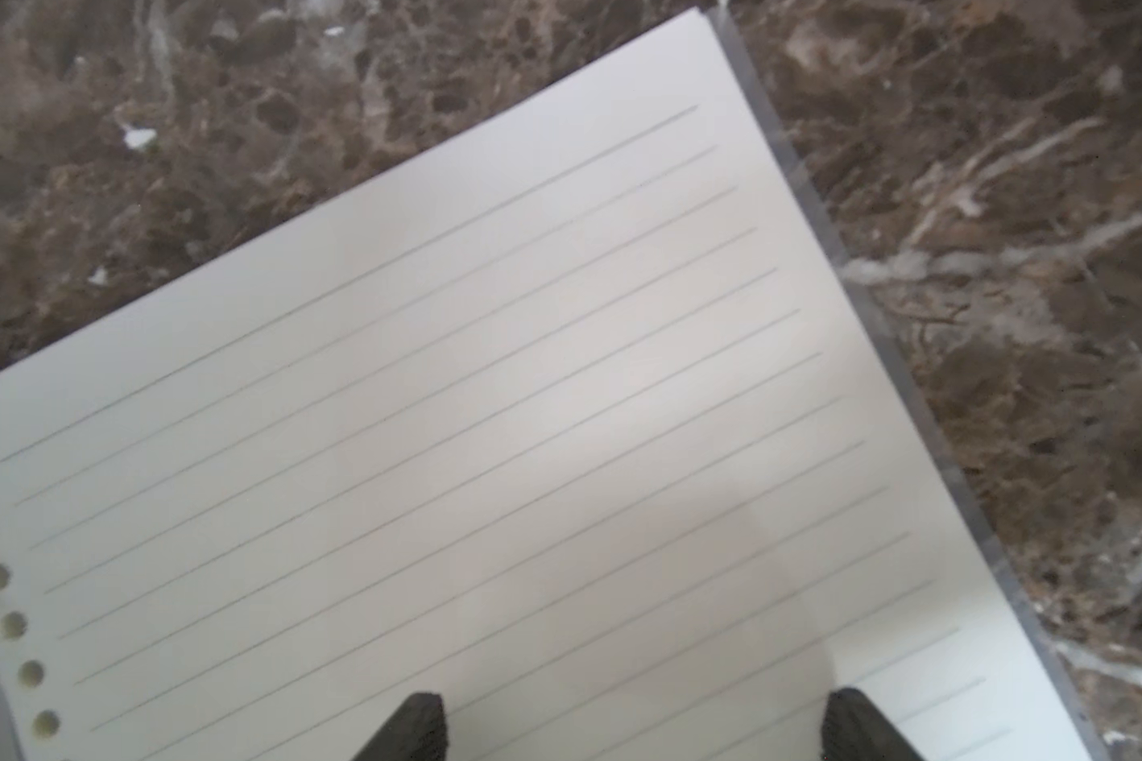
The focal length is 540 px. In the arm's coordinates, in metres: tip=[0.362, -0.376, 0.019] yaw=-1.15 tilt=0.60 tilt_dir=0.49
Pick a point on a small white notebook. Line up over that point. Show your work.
Small white notebook: pixel (504, 446)
Spot straight below the gripper: (633, 702)
Error right in the image ≈ -0.026 m
Error up in the image ≈ 0.047 m
Image right, in the arm's axes = (cos(yaw), sin(yaw)) = (cos(-1.15), sin(-1.15)) = (0.408, -0.913)
Image up, in the arm's axes = (-sin(yaw), cos(yaw)) = (0.913, 0.408)
Move = error right × image right + error up × image up = -0.026 × (0.408, -0.913) + 0.047 × (0.913, 0.408) = (0.032, 0.043) m
Goal = tip + move = (0.362, -0.376) + (0.032, 0.043) = (0.394, -0.333) m
Distance to move = √(0.032² + 0.043²) = 0.054 m
Lined up to begin with (within 0.02 m)? 0.054 ≥ 0.02, so no
